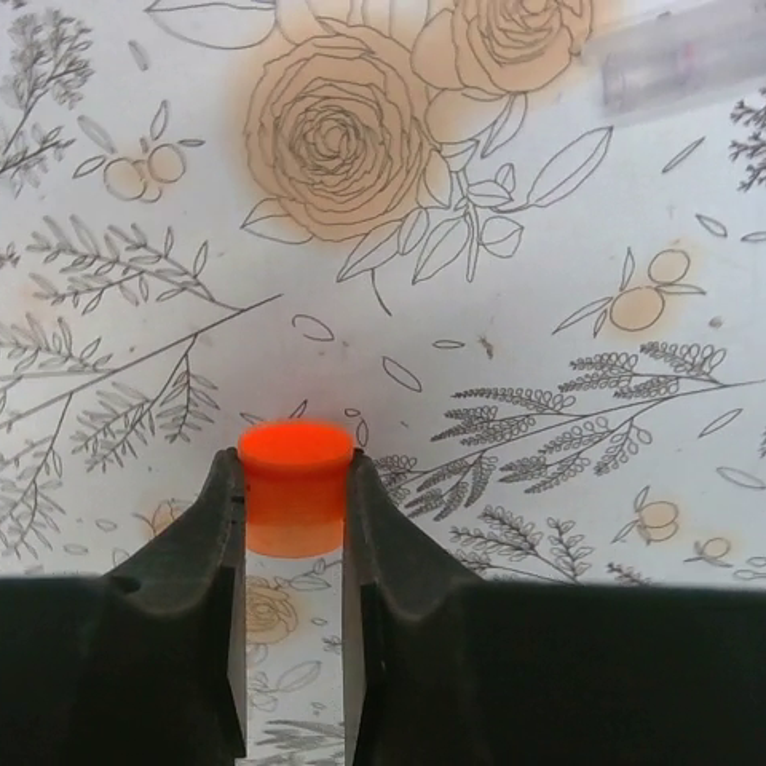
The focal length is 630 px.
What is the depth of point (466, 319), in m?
0.147
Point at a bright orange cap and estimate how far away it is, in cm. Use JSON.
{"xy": [296, 461], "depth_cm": 13.7}
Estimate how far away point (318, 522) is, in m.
0.145
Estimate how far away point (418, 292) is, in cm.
14.5
